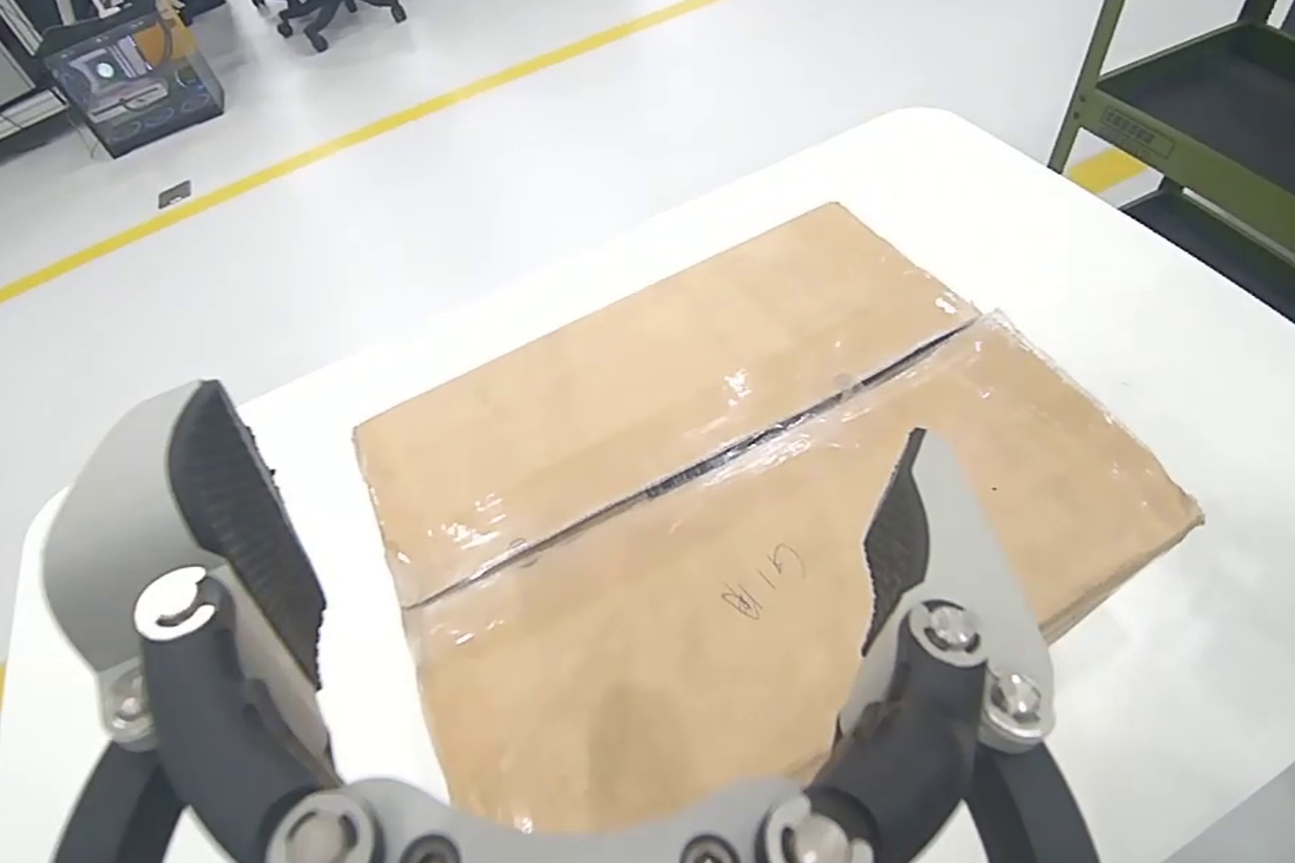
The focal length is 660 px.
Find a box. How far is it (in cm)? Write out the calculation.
Pixel: (624, 520)
Edge pixels: (420, 675), (1061, 375)
Apparent size = sqrt((1061 - 420)**2 + (675 - 375)**2) = 708 px
Physical size ~ 30.5 cm
Depth = focal length * physical size / apparent size = 660 * 30.5 / 708 = 28.4 cm
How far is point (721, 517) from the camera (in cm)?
26.7
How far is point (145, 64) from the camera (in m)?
2.332
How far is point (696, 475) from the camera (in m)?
0.284
